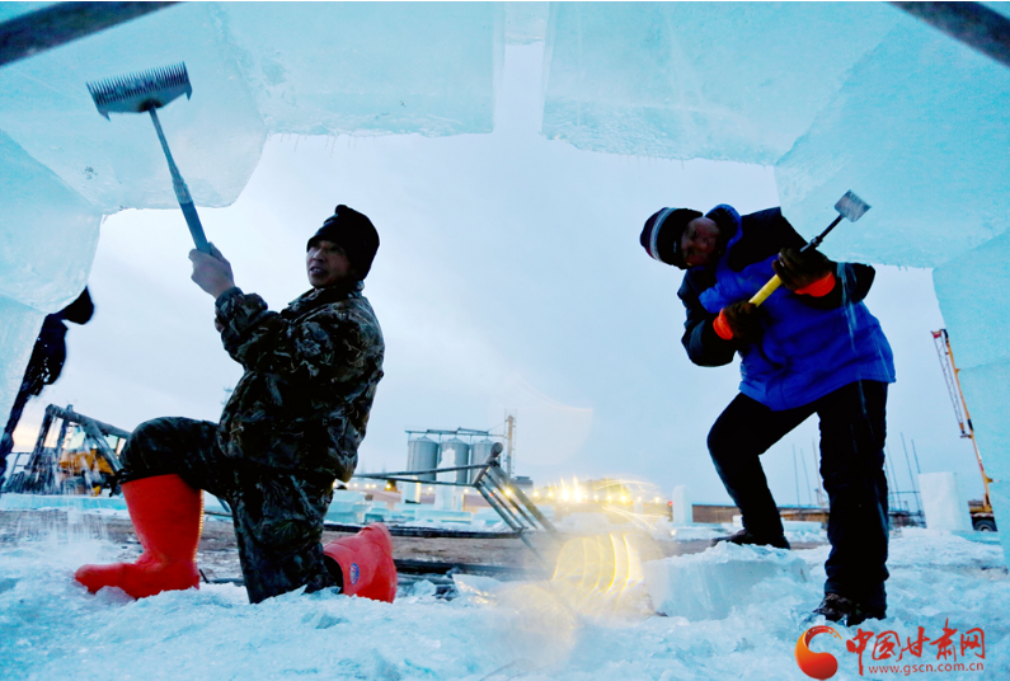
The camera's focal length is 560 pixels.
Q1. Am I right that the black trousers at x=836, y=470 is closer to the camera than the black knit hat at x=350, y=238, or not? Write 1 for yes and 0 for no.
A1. 1

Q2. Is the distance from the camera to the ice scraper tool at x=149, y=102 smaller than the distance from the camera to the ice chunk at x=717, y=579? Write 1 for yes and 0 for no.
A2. 1

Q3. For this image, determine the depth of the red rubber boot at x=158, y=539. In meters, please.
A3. 1.643 meters

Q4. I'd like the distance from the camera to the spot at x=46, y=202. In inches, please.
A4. 58.9 inches

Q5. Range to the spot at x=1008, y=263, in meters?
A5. 1.277 meters

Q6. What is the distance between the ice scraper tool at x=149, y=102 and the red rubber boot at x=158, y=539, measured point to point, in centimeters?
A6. 123.2 centimeters

